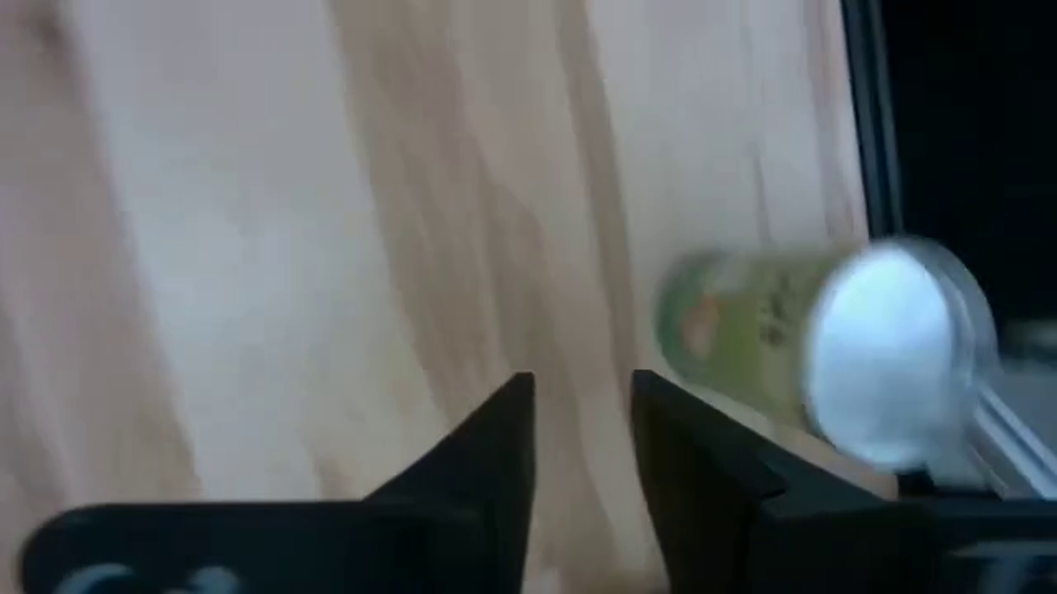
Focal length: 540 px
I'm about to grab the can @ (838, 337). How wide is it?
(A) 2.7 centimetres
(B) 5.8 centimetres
B

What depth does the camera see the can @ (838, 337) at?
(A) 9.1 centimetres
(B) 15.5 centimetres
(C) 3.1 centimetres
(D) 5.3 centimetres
B

